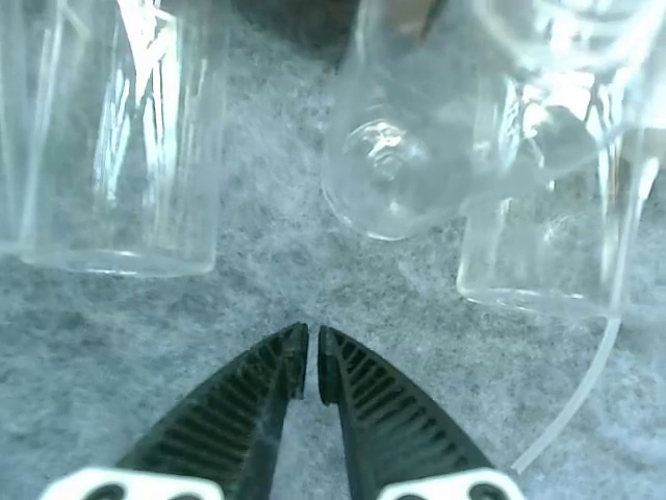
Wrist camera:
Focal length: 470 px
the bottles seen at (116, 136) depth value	5.3in.
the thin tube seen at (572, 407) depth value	5.7in.
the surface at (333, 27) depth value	5.8in.
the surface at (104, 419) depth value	4.9in.
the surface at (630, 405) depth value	5.8in.
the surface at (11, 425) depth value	4.8in.
